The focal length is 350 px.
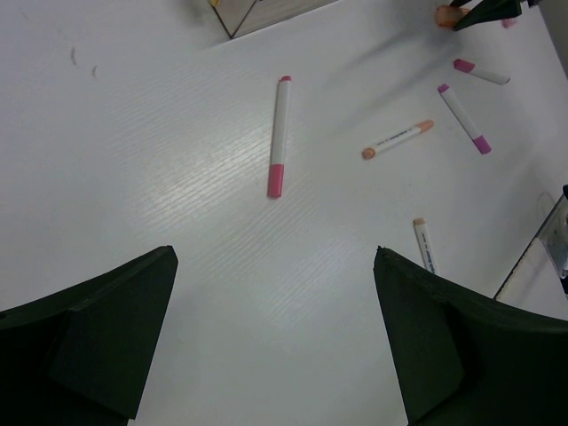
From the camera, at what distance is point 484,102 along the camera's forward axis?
20.38 inches

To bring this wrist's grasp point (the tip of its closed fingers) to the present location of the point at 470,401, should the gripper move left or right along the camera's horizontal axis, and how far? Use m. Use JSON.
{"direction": "right", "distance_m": 0.046}

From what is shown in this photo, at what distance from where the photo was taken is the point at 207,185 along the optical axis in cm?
30.4

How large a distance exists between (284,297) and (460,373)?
260 mm

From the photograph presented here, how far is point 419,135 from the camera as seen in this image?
17.35 inches

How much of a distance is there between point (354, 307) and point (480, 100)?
37.5 cm

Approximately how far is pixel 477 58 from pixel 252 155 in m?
0.417

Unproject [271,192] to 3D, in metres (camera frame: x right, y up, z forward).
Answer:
(-0.015, 0.020, 0.330)

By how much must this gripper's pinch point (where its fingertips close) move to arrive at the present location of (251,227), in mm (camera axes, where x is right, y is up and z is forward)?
(-26, 5, 171)

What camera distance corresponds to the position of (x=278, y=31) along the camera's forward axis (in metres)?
0.356

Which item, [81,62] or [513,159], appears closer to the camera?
[81,62]

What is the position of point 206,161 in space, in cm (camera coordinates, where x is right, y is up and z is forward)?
(-7.1, 4.5, 30.6)

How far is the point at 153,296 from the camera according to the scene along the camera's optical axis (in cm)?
12.7

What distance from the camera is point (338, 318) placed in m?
0.355

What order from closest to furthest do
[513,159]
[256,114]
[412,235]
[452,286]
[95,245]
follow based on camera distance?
[452,286] < [95,245] < [256,114] < [412,235] < [513,159]

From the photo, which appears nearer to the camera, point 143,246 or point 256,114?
point 143,246

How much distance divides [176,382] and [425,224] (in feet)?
1.039

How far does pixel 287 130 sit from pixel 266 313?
0.588 feet

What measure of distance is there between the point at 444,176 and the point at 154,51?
37.0 cm

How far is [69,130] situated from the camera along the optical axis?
0.258m

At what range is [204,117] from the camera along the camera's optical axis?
309mm

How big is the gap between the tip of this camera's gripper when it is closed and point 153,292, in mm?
49

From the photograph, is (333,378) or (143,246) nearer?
(143,246)

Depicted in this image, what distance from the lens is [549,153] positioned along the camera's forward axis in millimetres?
598

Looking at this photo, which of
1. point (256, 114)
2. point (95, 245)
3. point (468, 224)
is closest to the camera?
point (95, 245)

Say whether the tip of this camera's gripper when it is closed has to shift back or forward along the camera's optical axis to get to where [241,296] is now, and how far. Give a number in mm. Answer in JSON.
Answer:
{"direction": "forward", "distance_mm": 160}

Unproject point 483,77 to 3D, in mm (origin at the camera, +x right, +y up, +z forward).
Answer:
(296, 205, 521)
